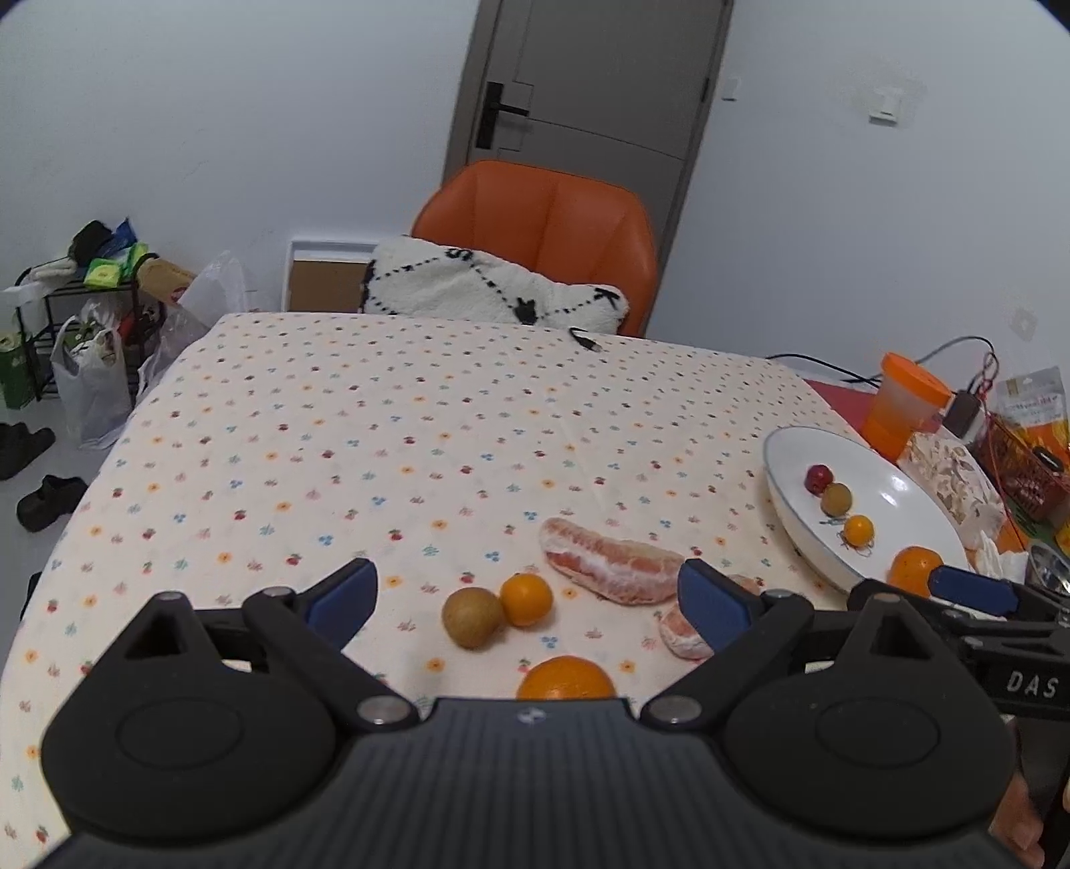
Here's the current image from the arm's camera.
Prompt: Could a parallel gripper set to 0.64 inches close around the brown fruit? (yes/no)
Response: no

Prompt: Depth to the counter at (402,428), please. Tell me briefly.
Response: Looks like 13.2 inches.

Prompt: distance camera the brown fruit
Tell me briefly.
Response: Looks like 7.9 inches.

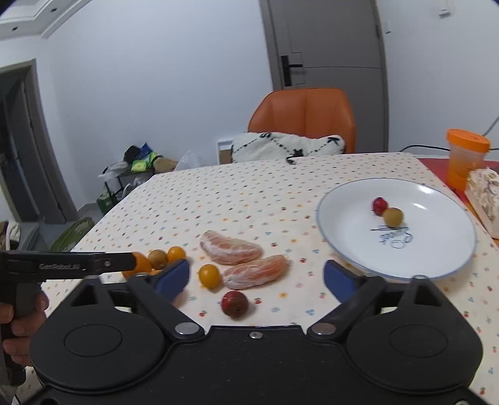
Prompt: Depth to the dark red fruit at (234,304), please. Tell me briefly.
Response: Looks like 7.7 inches.

Prompt: distance camera the small red fruit at (380,205)
Tell me briefly.
Response: Looks like 11.3 inches.

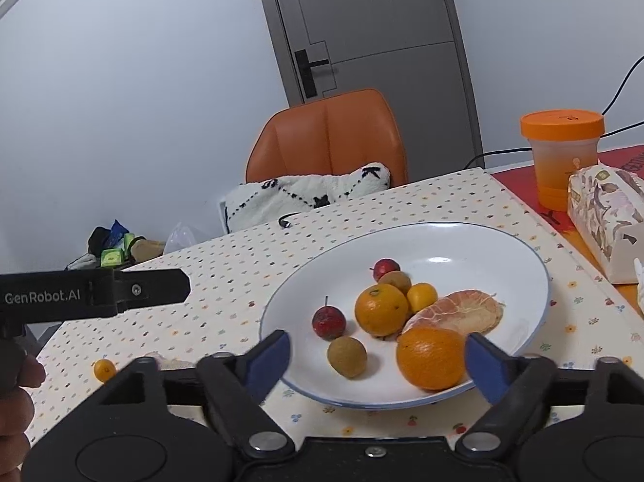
Prompt: Depth to the stemmed red fruit at (328,321), please. Tell me briefly.
Response: Looks like 10.4 inches.

Prompt: distance camera the large orange
Tell me briefly.
Response: Looks like 7.4 inches.

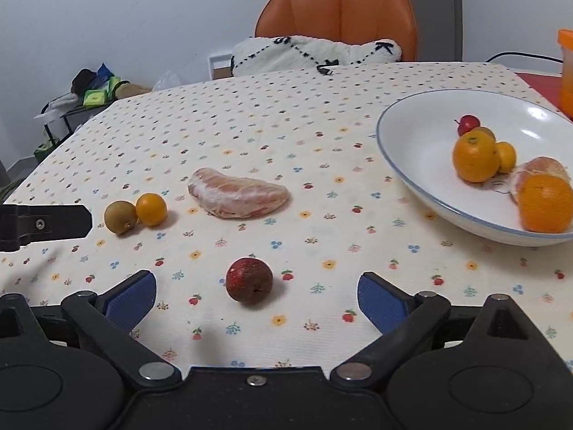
Prompt: Depth to the white bowl, please. Tell me briefly.
Response: Looks like 10.1 inches.

Prompt: distance camera the brownish round fruit at (119,217)
Tell me briefly.
Response: Looks like 9.6 inches.

